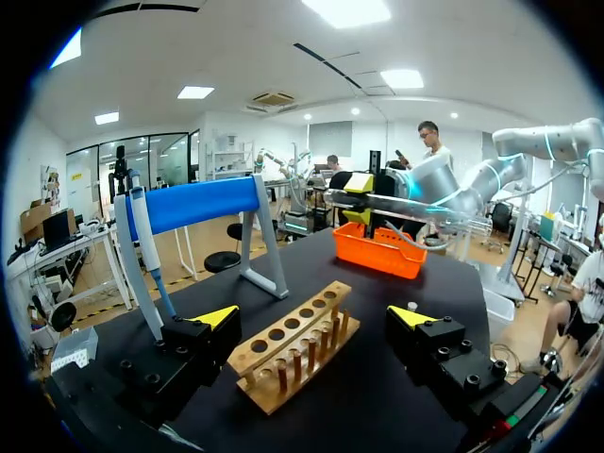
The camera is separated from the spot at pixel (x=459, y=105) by 2296 millimeters.
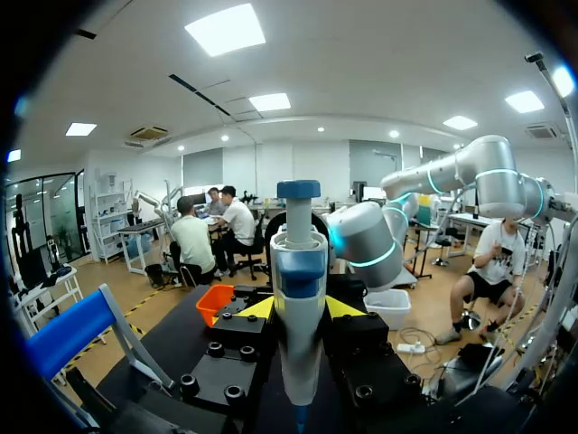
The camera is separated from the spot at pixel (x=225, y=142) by 4626 millimeters.
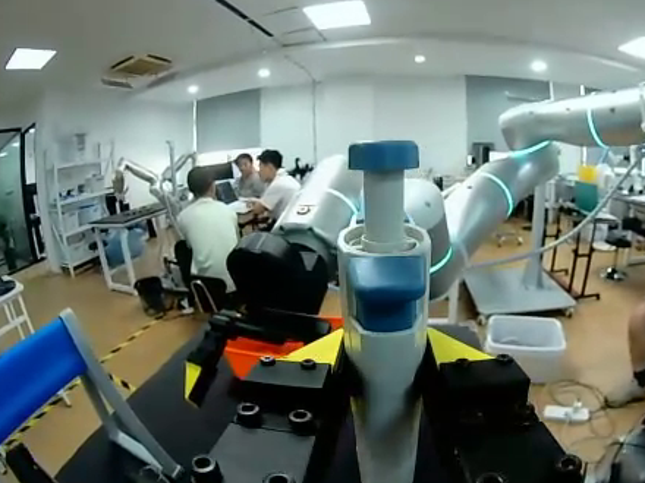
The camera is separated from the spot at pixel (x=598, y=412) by 873 millimeters.
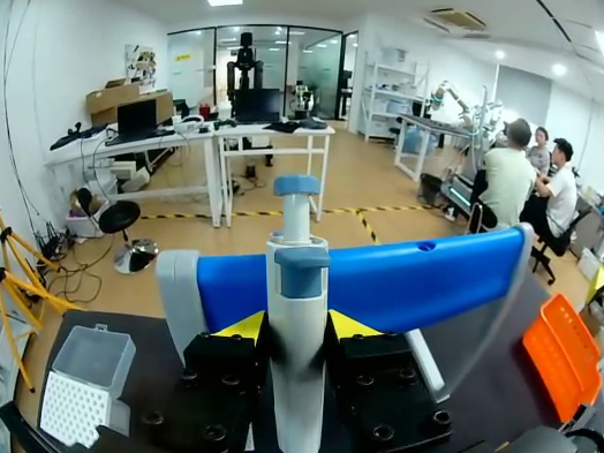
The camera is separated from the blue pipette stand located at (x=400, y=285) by 141 millimeters.
